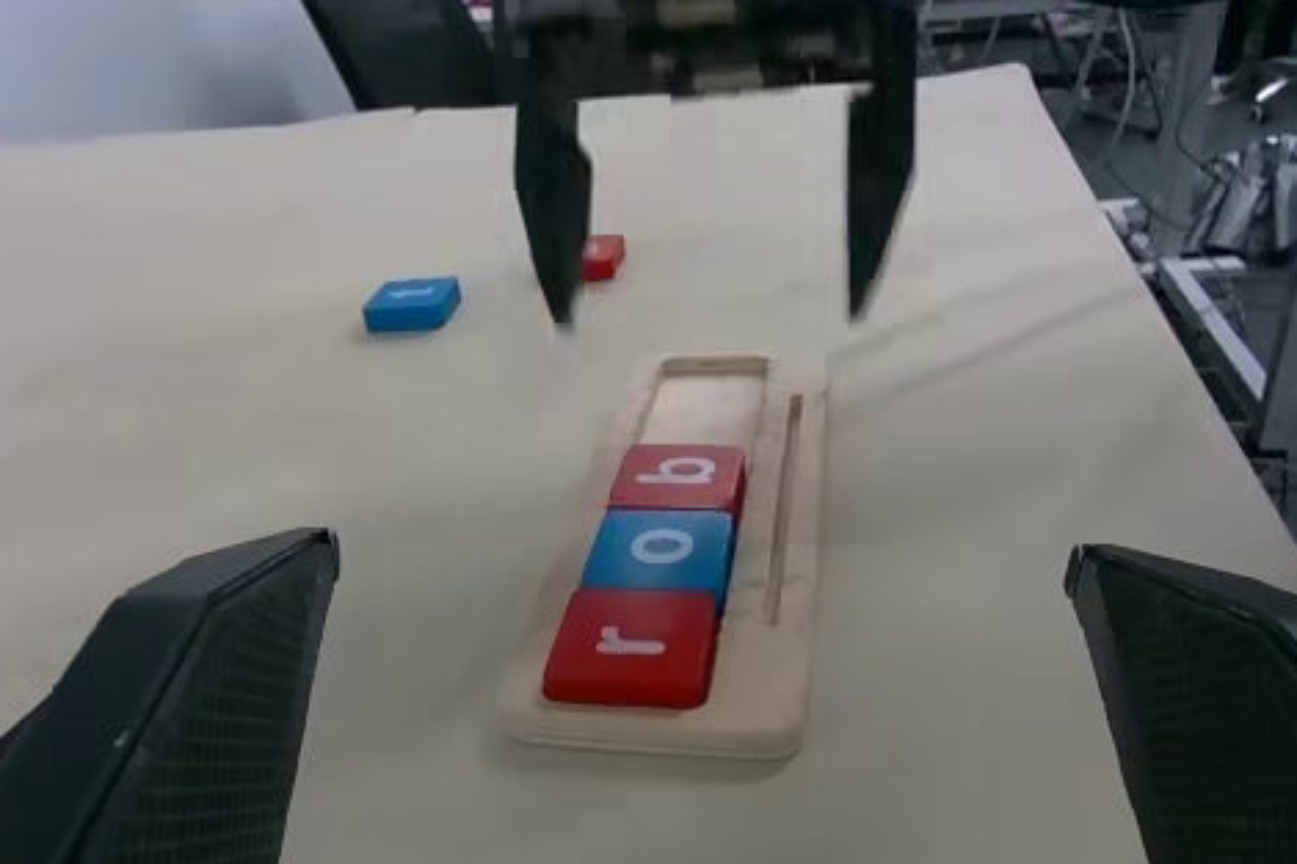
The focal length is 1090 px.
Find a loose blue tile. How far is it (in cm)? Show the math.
Location: (412, 302)
Edge pixels: (362, 310), (456, 303)
Size in pixels = sqrt((456 - 362)^2 + (310 - 303)^2) = 94 px
Actual size: about 3.7 cm
Depth = focal length * actual size / size in pixels = 1090 * 3.7 / 94 = 42.9 cm
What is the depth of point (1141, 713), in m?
0.09
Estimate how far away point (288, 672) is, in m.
0.09
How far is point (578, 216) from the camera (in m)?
0.29
